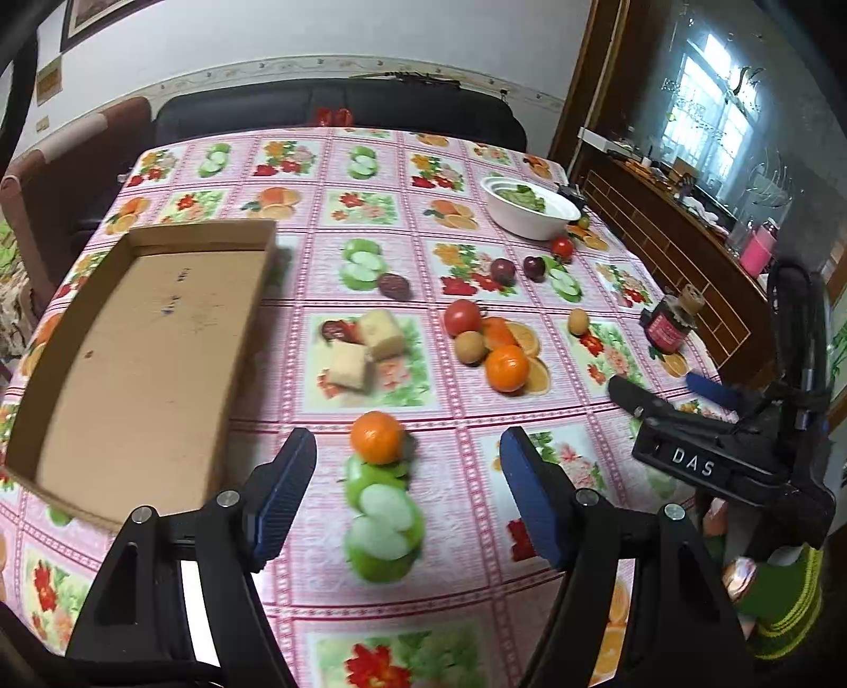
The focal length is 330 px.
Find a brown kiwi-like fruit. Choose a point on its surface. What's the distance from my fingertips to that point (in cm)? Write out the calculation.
Where the fingertips would meet: at (406, 431), depth ≈ 13.1 cm
Brown kiwi-like fruit: at (470, 347), depth ≈ 25.4 cm
Forward = object depth − fingertip depth = 25.4 − 13.1 = 12.3 cm
Right of the fingertips ≈ 5.0 cm
Down from the fingertips ≈ -3.4 cm
Straight-line distance = √(forward² + right² + down²) = √(12.3² + 5.0² + (-3.4)²) = 13.7 cm
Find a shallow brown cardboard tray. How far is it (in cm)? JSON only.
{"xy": [143, 344], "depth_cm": 21.5}
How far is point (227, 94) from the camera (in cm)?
100.1
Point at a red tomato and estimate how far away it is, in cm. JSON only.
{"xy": [462, 316], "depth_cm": 26.8}
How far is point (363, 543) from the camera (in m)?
0.16
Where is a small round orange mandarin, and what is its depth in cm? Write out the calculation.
Pixel: (377, 437)
Edges: (372, 464), (380, 411)
Apparent size = √((380 − 372)² + (464 − 411)²) = 54 px
Real size ≈ 3.2 cm
Depth = focal length × real size ÷ apparent size = 330 × 3.2 ÷ 54 = 19.6 cm
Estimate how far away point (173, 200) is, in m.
0.35
